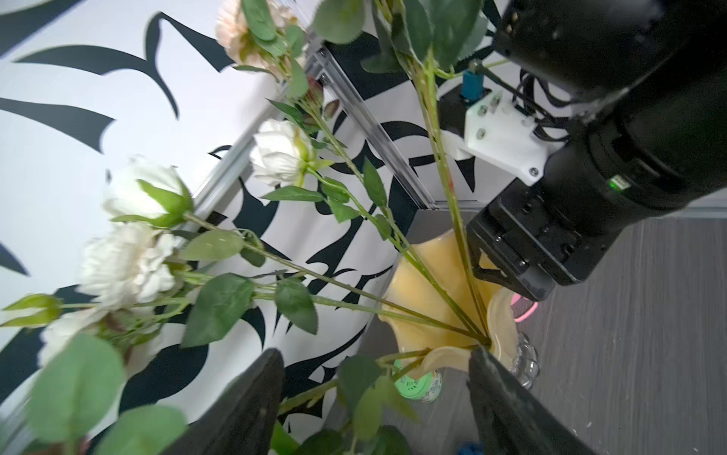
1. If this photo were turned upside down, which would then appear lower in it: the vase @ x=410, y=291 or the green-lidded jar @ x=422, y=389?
The vase
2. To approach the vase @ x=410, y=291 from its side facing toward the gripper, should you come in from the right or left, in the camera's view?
Left
